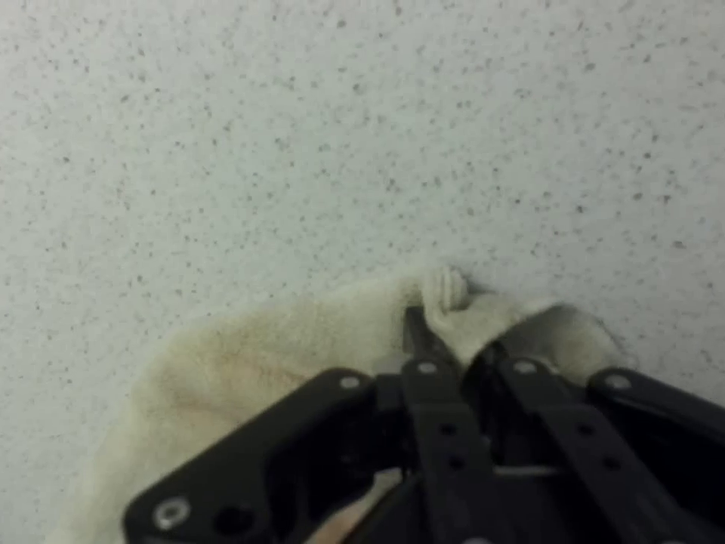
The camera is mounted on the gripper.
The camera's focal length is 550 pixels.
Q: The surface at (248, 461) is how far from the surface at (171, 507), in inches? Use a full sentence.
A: The distance separating the surface at (171, 507) and the surface at (248, 461) is roughly 0.6 inches.
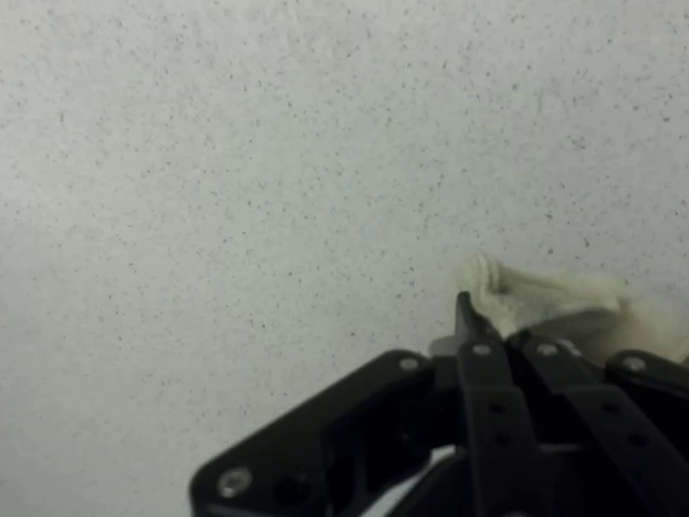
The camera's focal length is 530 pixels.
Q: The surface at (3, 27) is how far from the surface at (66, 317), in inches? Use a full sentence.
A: The distance separating the surface at (66, 317) and the surface at (3, 27) is roughly 7.2 inches.
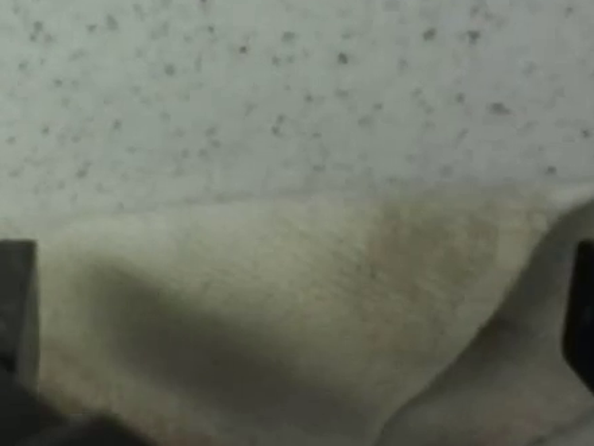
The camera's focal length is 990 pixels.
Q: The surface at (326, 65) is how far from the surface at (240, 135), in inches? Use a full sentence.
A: The distance separating the surface at (240, 135) and the surface at (326, 65) is roughly 0.8 inches.
